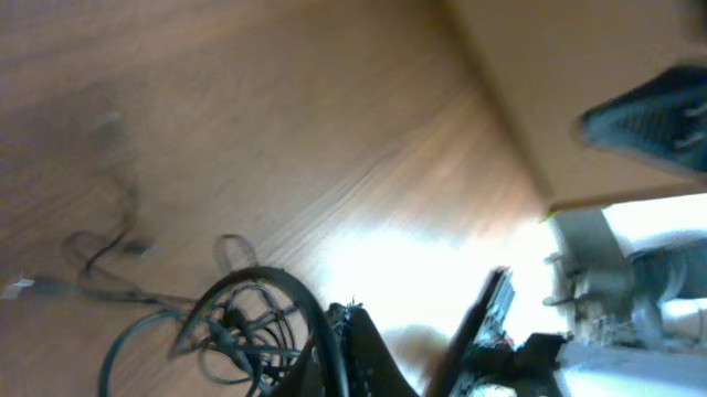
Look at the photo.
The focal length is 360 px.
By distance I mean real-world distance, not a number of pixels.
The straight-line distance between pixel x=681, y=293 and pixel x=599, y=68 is 216.7 centimeters.
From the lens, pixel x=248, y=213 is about 42.3 centimeters away.
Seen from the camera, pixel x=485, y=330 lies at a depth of 60.3 centimeters.
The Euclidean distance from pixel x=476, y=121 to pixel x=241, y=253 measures 58.5 centimeters.
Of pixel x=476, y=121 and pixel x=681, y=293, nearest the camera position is pixel x=476, y=121.
